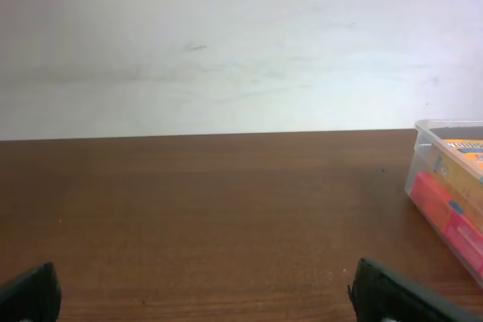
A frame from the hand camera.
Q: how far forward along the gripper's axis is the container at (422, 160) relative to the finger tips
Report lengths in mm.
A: About 278 millimetres
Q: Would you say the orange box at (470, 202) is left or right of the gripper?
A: Right
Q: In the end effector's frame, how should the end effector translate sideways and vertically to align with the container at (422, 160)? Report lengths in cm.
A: Right by 27.2 centimetres and down by 8.6 centimetres
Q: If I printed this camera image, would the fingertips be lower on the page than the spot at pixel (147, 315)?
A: No
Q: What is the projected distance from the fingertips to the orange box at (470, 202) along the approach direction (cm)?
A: About 18.8 centimetres
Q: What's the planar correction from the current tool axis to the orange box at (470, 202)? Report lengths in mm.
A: Right by 265 millimetres and down by 92 millimetres
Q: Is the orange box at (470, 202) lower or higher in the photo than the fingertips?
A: Higher
